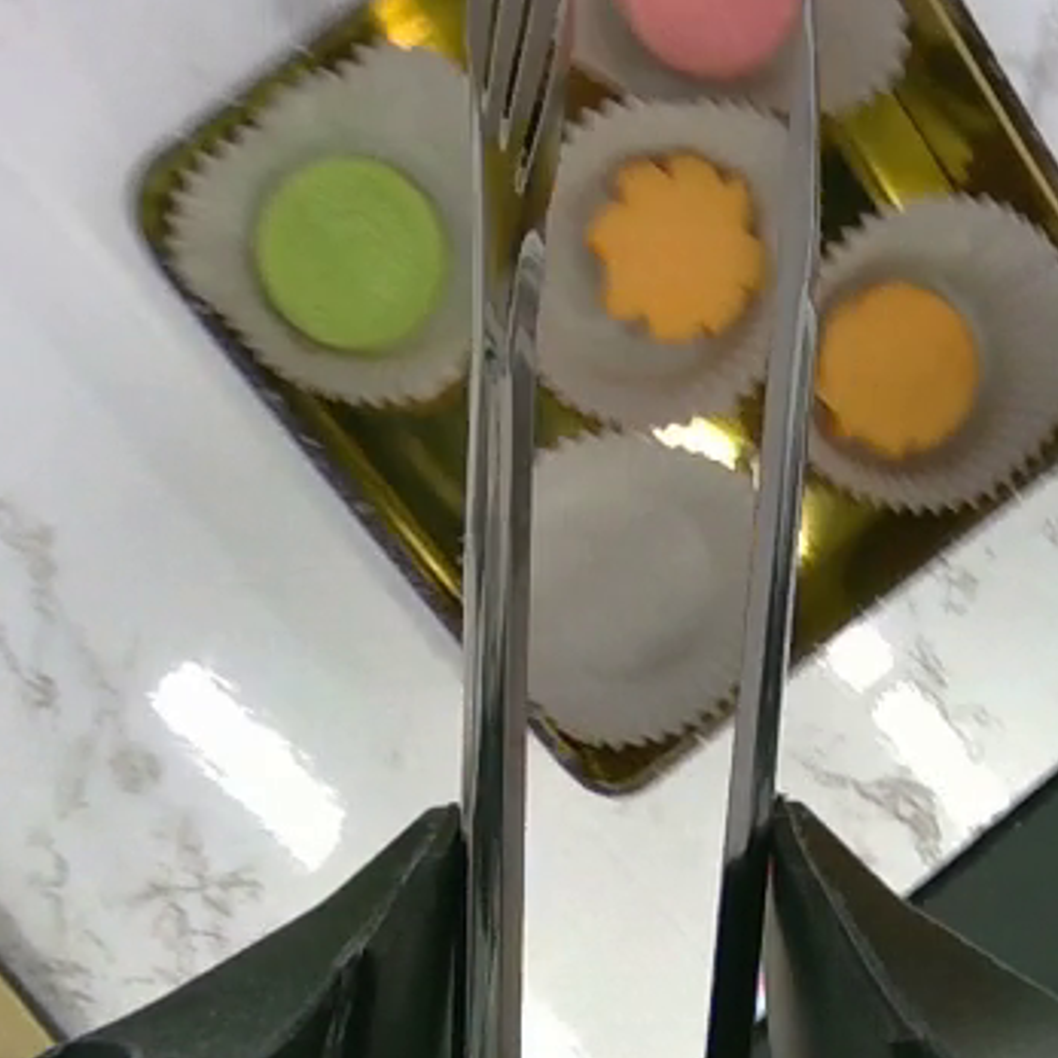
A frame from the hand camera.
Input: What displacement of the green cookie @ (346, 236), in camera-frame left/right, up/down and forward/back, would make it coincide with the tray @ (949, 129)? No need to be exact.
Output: right 6 in; up 1 in; back 0 in
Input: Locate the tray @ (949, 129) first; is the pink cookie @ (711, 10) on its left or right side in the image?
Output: left
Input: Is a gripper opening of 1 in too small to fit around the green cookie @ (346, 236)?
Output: yes
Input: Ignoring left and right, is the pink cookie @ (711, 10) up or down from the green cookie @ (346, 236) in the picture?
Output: up
